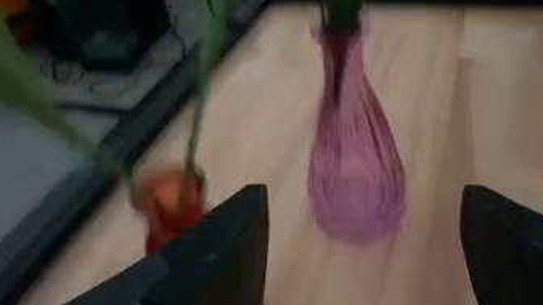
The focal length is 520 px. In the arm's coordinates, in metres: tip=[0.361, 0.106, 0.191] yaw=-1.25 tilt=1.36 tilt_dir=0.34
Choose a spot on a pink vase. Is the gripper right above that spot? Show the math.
Pink vase: pixel (355, 156)
Spot straight below the gripper: below the picture
Gap right in the picture ≈ -0.004 m
Gap up in the picture ≈ 0.185 m
Picture right, in the arm's axes = (cos(yaw), sin(yaw)) = (cos(-1.25), sin(-1.25)) = (0.315, -0.949)
Picture up, in the arm's axes = (-sin(yaw), cos(yaw)) = (0.949, 0.315)
Move = gap right * picture right + gap up * picture up = -0.004 * (0.315, -0.949) + 0.185 * (0.949, 0.315) = (0.174, 0.062) m
Goal = tip + move = (0.361, 0.106) + (0.174, 0.062) = (0.535, 0.168) m
Distance to move = sqrt(0.174^2 + 0.062^2) = 0.185 m
Lined up (within 0.02 m)? 0.185 >= 0.02, so no
